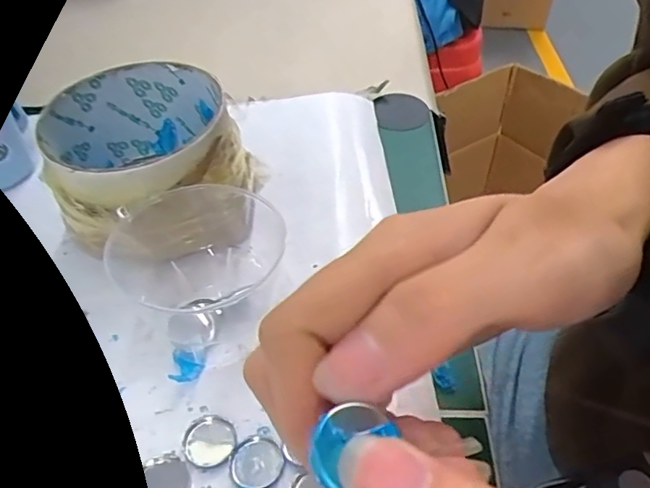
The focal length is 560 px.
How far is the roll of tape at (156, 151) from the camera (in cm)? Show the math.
Edge pixels: (42, 177), (226, 101)
Actual size ≈ 9.4 cm
Apparent size = √((226 − 42)² + (177 − 101)²) = 199 px
Depth = focal length × actual size / apparent size = 560 × 9.4 / 199 = 26.5 cm
